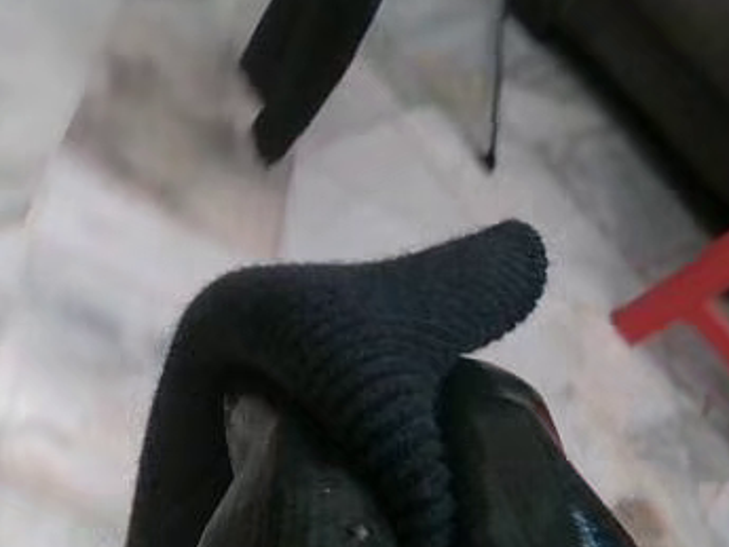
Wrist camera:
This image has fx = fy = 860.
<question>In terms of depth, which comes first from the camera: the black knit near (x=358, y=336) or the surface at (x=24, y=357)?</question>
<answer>The black knit near (x=358, y=336) sits closer.</answer>
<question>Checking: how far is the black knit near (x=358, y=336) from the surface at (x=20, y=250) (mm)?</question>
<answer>Straight line: 927mm.</answer>
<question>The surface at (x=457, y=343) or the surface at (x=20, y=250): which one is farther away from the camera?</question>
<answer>Looks like the surface at (x=20, y=250).</answer>
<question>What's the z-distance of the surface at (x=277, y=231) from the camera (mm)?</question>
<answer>Estimated at 1098mm.</answer>
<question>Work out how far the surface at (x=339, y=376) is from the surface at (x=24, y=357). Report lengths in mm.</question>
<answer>I get 852mm.</answer>
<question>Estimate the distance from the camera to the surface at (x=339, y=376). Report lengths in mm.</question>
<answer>Estimated at 69mm.</answer>
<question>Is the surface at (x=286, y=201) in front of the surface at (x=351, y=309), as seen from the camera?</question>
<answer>no</answer>
